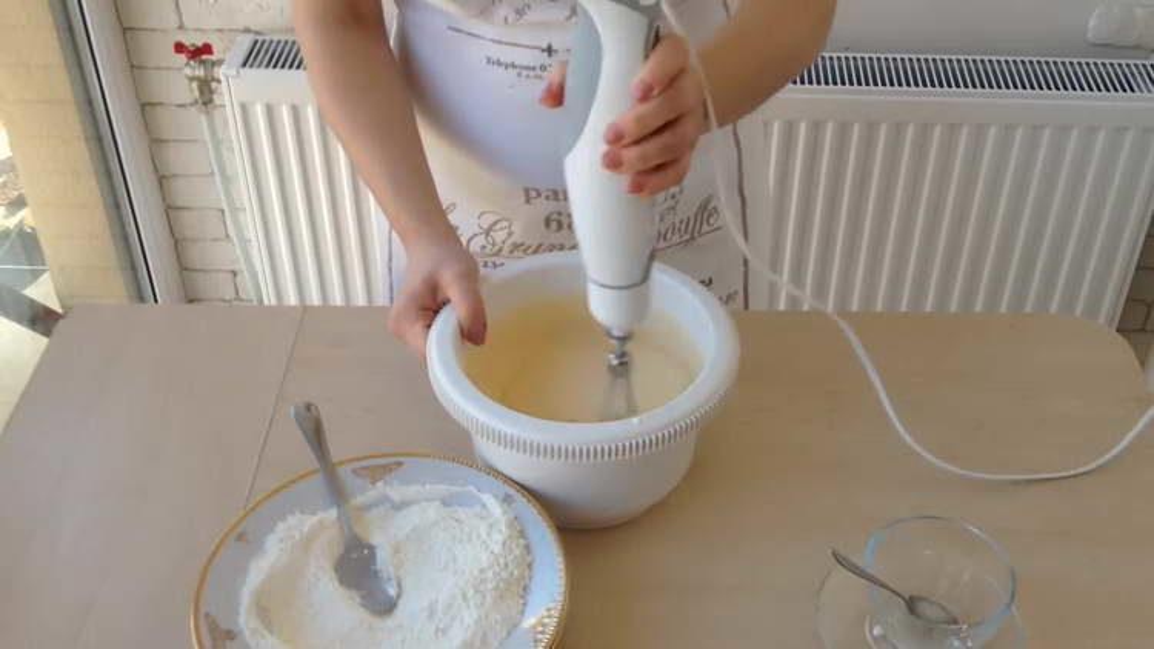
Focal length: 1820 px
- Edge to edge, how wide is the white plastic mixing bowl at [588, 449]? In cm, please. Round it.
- roughly 22 centimetres
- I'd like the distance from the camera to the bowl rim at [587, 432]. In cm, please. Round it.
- roughly 138 centimetres
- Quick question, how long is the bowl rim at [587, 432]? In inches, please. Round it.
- roughly 9 inches
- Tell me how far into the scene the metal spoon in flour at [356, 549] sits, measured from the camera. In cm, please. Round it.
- roughly 142 centimetres
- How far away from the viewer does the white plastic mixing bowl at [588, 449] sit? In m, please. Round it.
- roughly 1.38 metres
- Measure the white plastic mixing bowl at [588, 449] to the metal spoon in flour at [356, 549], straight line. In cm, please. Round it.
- roughly 20 centimetres
